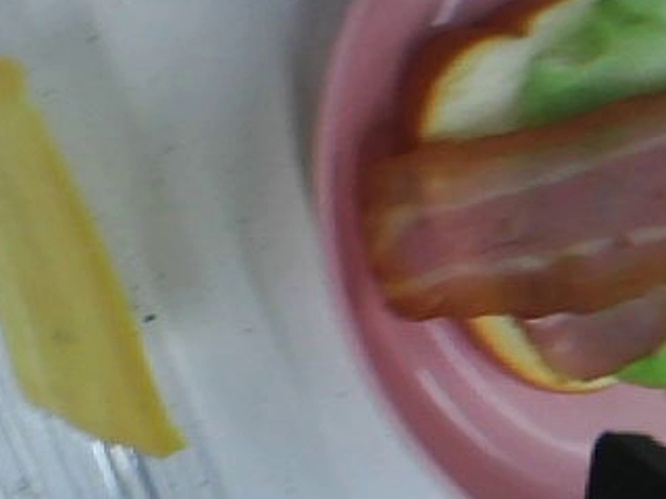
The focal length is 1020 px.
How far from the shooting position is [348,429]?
28.1 cm

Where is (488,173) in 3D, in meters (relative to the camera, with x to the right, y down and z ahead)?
(0.035, -0.018, 0.242)

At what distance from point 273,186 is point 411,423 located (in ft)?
0.227

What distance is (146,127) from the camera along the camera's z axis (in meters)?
0.259

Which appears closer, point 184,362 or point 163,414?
point 163,414

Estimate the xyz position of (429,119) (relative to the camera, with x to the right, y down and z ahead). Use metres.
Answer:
(0.023, -0.031, 0.246)

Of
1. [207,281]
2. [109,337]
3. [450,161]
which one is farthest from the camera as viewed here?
[207,281]

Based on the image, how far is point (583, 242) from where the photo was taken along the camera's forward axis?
243 millimetres

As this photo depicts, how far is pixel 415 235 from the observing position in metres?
0.249

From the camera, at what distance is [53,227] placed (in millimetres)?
193

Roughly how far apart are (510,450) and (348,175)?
8.4cm

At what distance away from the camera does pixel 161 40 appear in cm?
25.6

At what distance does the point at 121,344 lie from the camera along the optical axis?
19.1 cm

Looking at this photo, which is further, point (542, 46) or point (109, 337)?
point (542, 46)

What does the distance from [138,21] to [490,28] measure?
0.086 metres

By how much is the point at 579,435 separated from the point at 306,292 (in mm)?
81

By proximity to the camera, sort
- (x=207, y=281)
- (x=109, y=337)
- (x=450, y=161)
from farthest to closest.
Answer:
(x=207, y=281) > (x=450, y=161) > (x=109, y=337)

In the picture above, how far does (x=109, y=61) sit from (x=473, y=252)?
0.334ft

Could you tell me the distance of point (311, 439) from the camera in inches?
11.02

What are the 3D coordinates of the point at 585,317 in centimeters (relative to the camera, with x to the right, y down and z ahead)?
(5.8, 1.6, 24.6)

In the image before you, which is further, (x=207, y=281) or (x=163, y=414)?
(x=207, y=281)

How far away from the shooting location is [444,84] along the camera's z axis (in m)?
0.245

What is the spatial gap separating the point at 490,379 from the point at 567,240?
1.84 inches
